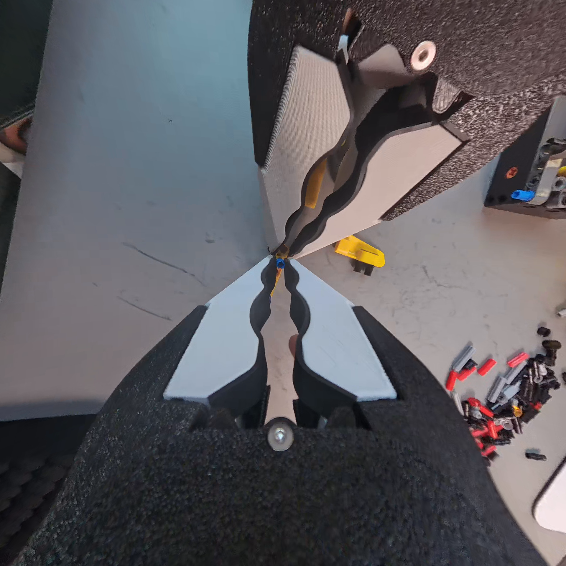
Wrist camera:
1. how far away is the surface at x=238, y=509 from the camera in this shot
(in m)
0.04 m
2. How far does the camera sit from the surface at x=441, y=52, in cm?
6 cm
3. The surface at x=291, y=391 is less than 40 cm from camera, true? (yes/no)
yes
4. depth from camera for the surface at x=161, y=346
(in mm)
78 mm
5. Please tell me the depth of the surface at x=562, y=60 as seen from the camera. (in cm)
6 cm
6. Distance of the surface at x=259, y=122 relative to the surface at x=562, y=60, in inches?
3 in
